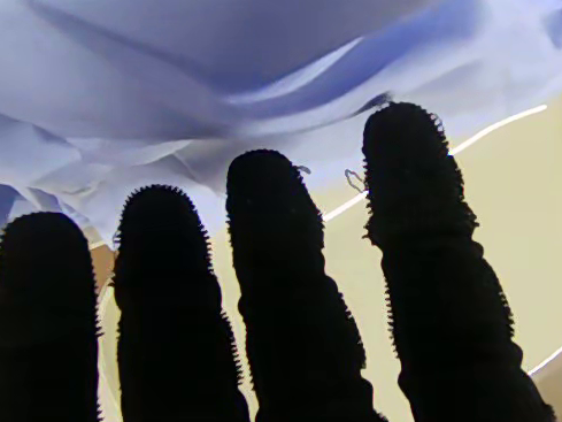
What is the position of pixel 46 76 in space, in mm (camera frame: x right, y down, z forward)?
(-35, -20, 97)

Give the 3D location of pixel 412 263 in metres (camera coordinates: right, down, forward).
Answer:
(0.023, 0.009, 0.109)

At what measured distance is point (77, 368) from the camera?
0.107 meters

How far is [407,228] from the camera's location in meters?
0.112

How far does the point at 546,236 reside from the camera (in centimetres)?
36.6

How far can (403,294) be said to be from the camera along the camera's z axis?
0.109 meters

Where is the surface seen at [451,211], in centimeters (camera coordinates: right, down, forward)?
(3.1, 0.0, 11.3)

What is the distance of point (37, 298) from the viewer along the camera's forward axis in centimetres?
11.1

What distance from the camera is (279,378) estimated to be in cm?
10.6

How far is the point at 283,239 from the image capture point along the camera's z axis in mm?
116

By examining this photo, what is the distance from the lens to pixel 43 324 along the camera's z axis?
109 mm

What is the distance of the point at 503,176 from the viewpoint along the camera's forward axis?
0.370 meters
